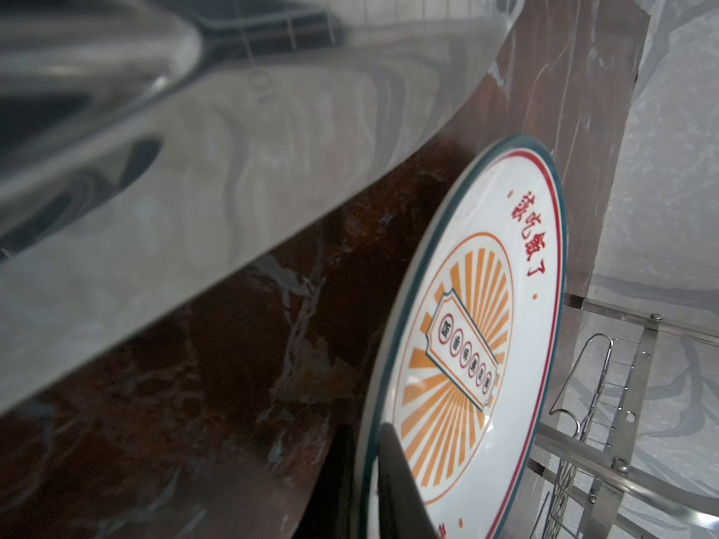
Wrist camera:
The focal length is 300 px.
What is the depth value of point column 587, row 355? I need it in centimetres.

roughly 54.7 centimetres

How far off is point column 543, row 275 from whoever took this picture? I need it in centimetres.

roughly 18.8 centimetres

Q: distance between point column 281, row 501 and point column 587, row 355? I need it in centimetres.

roughly 63.7 centimetres

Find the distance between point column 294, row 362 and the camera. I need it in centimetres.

roughly 8.7 centimetres

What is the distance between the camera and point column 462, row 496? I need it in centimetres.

roughly 16.7 centimetres

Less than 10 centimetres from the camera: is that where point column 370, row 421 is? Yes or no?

yes

